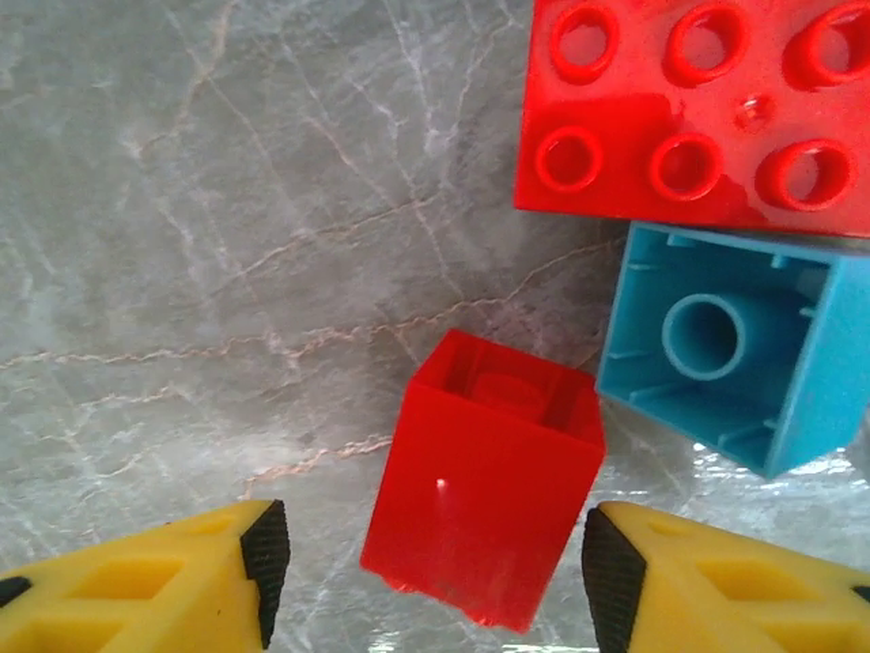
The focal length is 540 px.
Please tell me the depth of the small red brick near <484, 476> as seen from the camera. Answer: It's about 8.3 centimetres away.
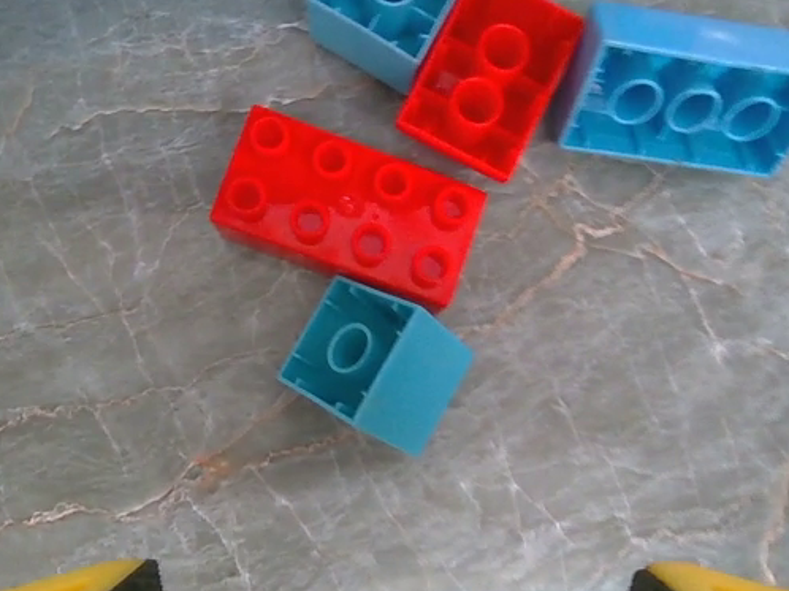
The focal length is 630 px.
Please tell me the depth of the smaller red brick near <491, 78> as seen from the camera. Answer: It's about 15.8 centimetres away.
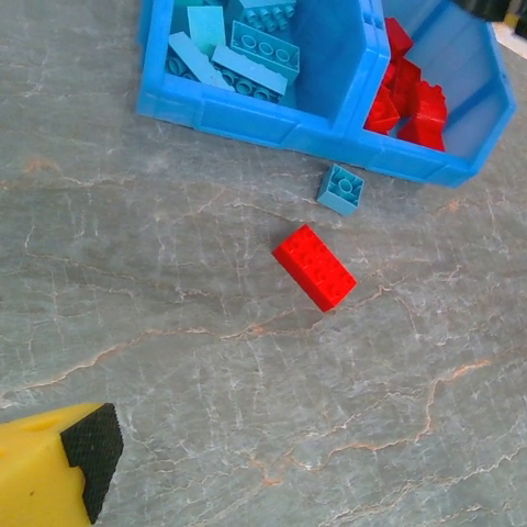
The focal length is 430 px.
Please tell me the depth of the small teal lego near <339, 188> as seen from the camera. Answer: It's about 37.1 centimetres away.
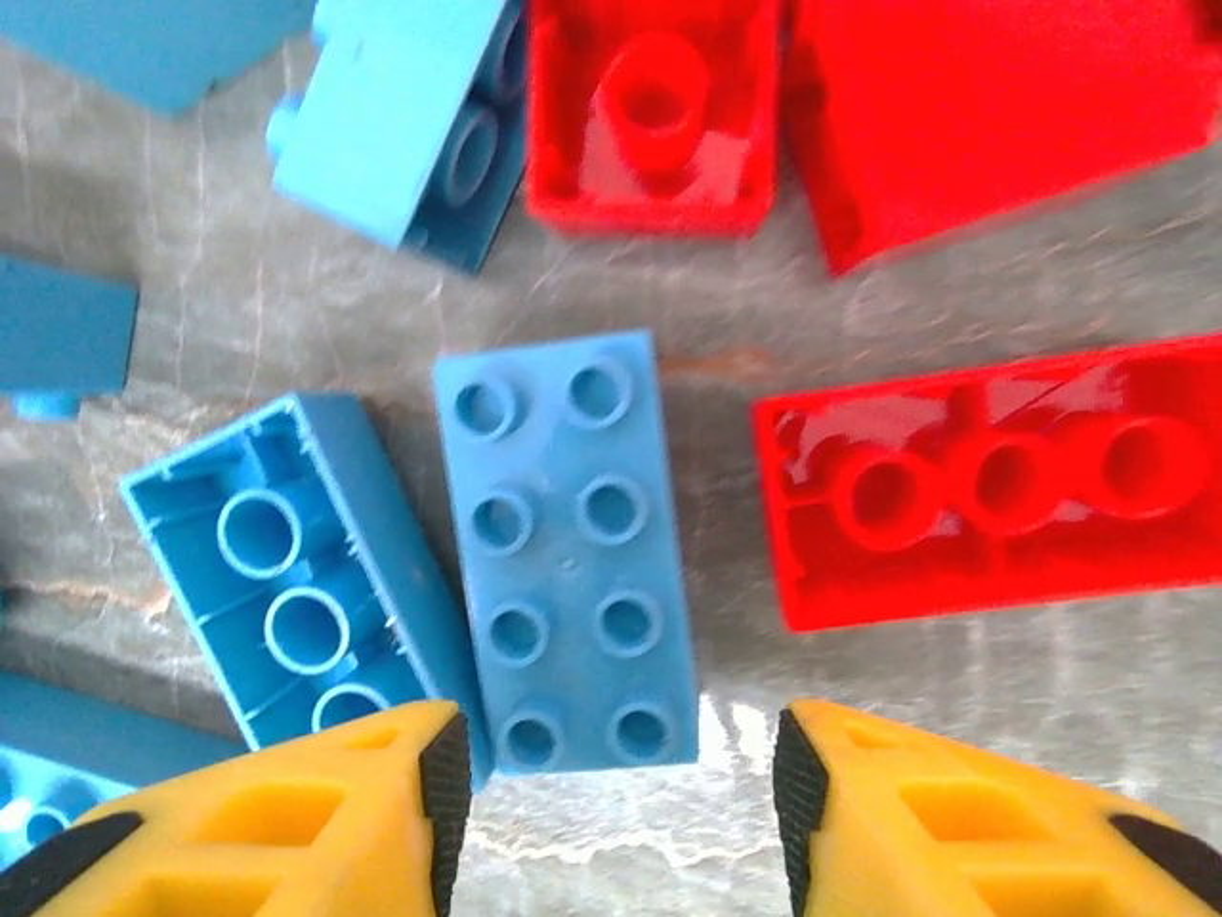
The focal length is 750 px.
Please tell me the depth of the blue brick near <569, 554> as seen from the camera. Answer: It's about 10.5 centimetres away.
